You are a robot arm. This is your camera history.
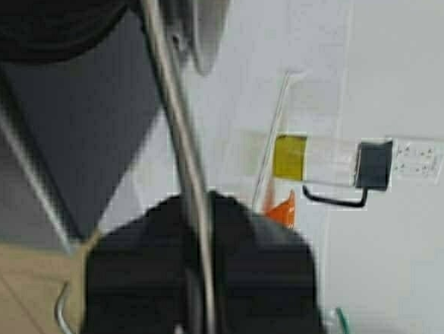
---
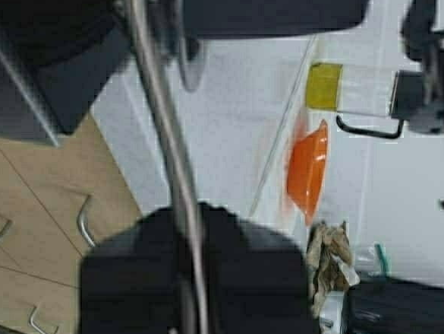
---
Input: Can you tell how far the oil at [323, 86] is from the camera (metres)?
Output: 0.931 meters
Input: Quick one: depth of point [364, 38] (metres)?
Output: 1.026 meters
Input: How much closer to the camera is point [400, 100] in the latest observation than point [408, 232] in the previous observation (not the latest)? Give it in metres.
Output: 0.171 meters
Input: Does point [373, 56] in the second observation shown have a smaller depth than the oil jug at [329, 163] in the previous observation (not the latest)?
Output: nope
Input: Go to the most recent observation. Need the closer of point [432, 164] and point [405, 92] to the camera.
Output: point [405, 92]
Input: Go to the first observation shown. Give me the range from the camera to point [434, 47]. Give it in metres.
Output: 0.766 meters
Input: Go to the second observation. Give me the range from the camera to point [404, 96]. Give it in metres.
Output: 0.888 meters
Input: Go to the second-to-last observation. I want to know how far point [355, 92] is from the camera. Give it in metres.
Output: 0.854 meters
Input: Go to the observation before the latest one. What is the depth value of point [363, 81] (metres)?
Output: 0.842 meters
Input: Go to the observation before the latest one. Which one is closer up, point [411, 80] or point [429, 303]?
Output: point [411, 80]
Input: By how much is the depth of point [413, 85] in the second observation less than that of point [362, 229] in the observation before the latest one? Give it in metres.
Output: 0.218 meters
